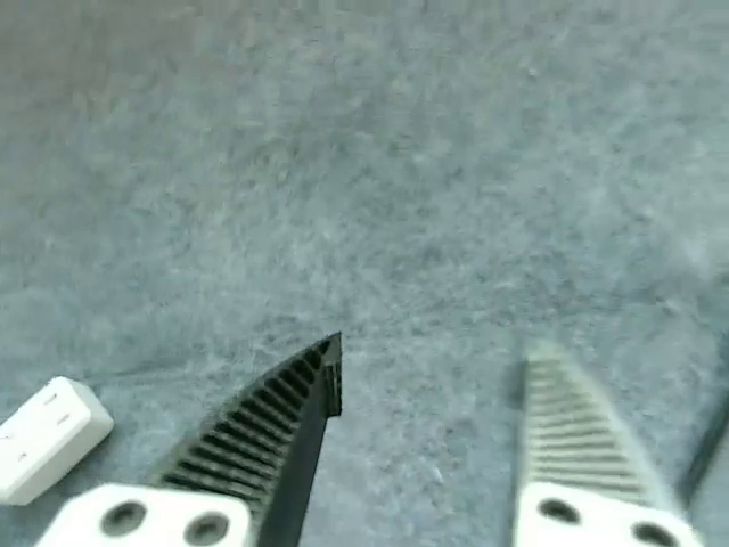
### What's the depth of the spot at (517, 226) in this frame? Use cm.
22.1cm

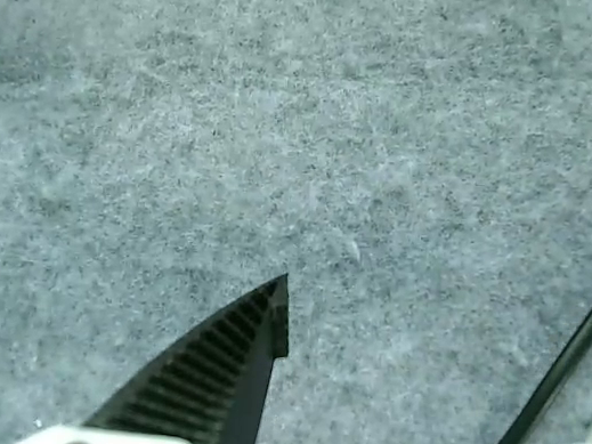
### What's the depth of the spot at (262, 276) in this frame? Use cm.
16.0cm

